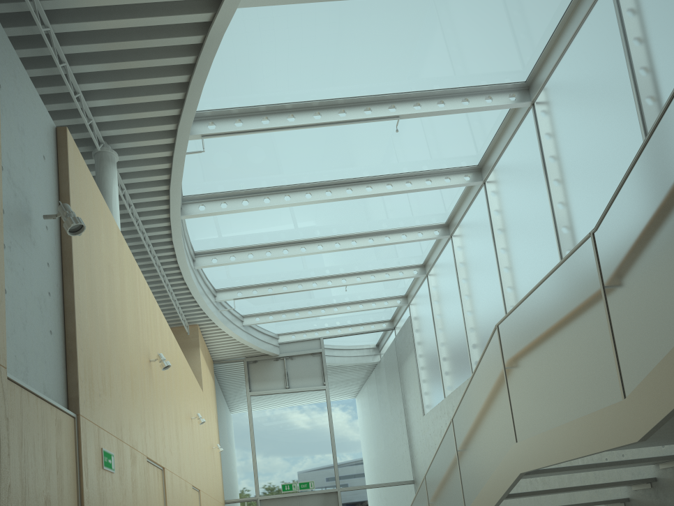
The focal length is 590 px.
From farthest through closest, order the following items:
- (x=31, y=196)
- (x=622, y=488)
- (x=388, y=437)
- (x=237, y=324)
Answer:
(x=388, y=437) → (x=237, y=324) → (x=622, y=488) → (x=31, y=196)

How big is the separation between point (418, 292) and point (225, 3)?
868cm

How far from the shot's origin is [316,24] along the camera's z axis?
6612 mm

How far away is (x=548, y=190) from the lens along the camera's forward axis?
752cm

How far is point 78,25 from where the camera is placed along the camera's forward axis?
5.42 m

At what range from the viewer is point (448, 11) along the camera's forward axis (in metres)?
6.80

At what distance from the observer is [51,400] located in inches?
130

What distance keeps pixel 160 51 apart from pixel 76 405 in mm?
3390

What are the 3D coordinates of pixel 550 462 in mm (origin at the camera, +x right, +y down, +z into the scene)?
(1504, 1419, 3930)

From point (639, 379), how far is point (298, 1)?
4.44m

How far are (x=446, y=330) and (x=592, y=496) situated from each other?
548 cm

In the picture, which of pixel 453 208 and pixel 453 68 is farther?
pixel 453 208

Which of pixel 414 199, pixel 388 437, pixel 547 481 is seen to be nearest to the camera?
pixel 547 481

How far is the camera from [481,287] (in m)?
9.63

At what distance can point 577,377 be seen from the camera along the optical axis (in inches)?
145

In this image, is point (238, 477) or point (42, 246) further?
point (238, 477)

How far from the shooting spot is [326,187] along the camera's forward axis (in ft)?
30.3

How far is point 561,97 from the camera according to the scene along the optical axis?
733 centimetres

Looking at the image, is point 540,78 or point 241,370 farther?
point 241,370

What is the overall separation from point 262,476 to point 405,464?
11.7 feet

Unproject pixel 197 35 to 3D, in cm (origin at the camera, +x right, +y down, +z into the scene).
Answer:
(-116, -173, 575)

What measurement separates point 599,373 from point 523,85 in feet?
17.5

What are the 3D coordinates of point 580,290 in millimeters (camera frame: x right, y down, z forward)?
(1488, 225, 3715)
